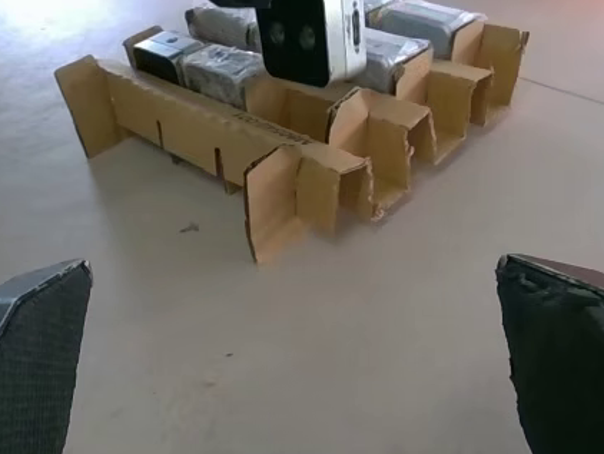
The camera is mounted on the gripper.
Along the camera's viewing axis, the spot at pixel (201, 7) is 0.32 m out.
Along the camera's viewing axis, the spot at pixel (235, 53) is 0.27 m out.
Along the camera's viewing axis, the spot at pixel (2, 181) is 0.28 m out.
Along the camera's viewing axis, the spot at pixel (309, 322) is 0.20 m out.
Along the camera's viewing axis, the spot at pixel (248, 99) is 0.25 m out.
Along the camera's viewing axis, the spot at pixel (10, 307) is 0.07 m out.
